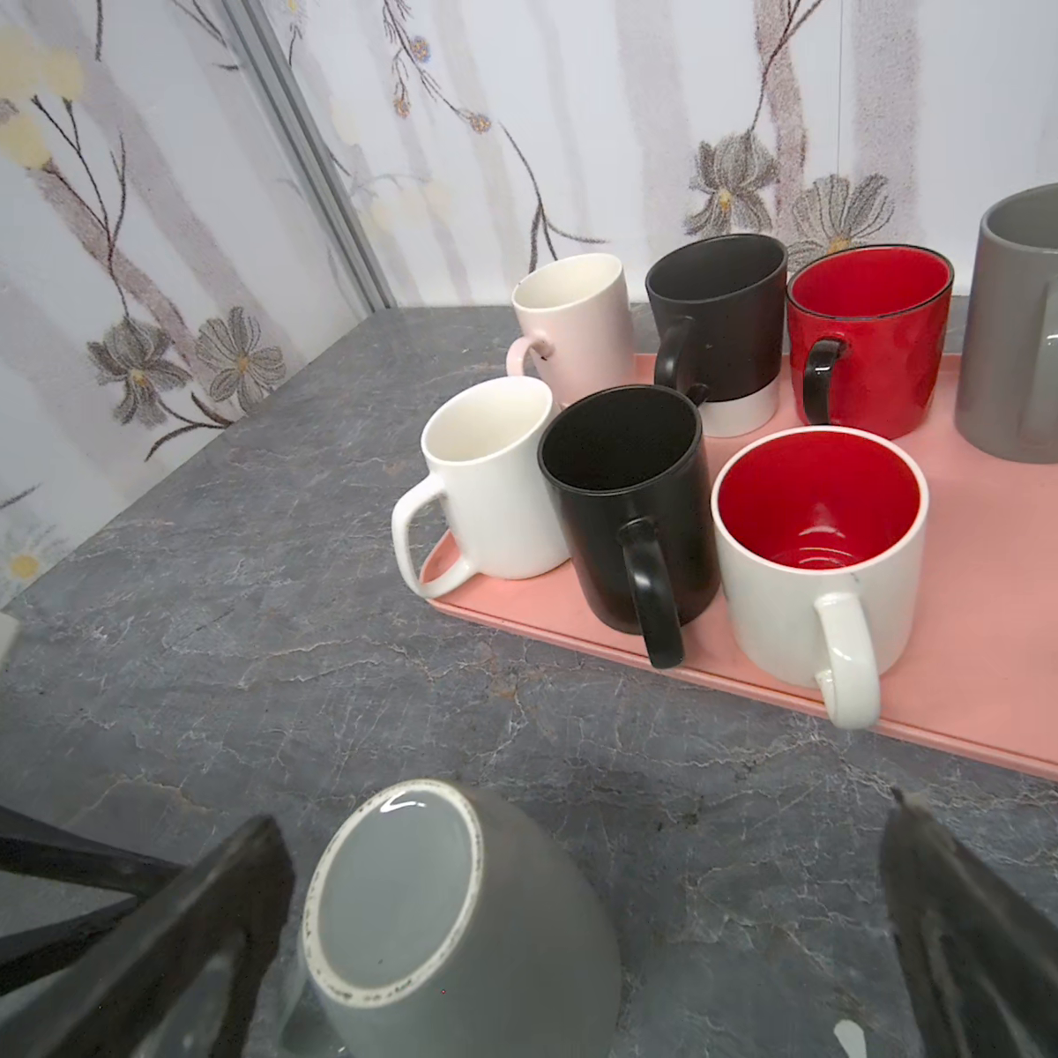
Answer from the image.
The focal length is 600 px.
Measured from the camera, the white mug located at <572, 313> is 39.3 centimeters away.
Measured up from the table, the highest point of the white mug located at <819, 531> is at 8.3 centimeters.
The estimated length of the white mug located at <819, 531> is 11.0 centimeters.
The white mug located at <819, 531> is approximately 7.6 centimeters in width.
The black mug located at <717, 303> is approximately 7.9 centimeters in width.
